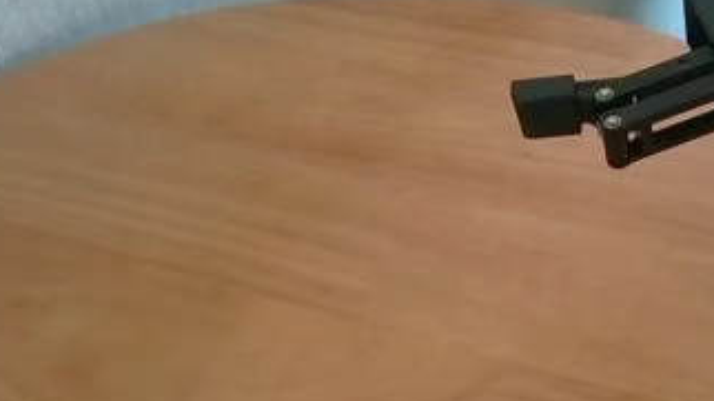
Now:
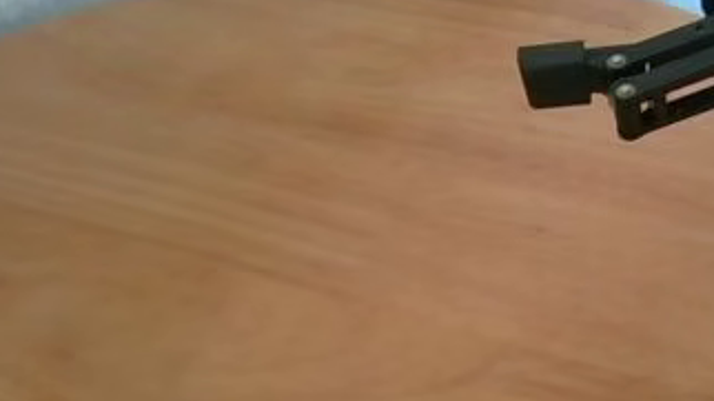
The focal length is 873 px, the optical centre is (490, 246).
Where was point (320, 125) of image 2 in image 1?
[326, 151]
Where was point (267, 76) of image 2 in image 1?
[274, 104]
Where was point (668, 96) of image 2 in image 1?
[654, 126]
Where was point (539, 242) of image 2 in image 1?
[537, 264]
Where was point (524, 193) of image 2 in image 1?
[522, 217]
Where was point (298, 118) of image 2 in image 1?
[304, 145]
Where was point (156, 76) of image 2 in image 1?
[167, 105]
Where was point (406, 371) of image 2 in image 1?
[409, 388]
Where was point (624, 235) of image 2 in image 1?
[619, 257]
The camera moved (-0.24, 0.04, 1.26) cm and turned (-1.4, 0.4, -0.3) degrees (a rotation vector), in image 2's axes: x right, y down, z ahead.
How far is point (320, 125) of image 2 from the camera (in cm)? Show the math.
In image 1: (326, 151)
Lens distortion: small
Without the rotation = (326, 151) rotated by (1.4, -0.4, 0.3) degrees = (320, 128)
Shift in y = 128 − 125 = 3 px, too small to triangulate
Estimated depth ≈ 39.4 cm
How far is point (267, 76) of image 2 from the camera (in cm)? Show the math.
In image 1: (274, 104)
Lens distortion: small
Without the rotation = (274, 104) rotated by (1.4, -0.4, 0.3) degrees = (267, 81)
Shift in y = 81 − 76 = 5 px, too small to triangulate
Estimated depth ≈ 41.7 cm
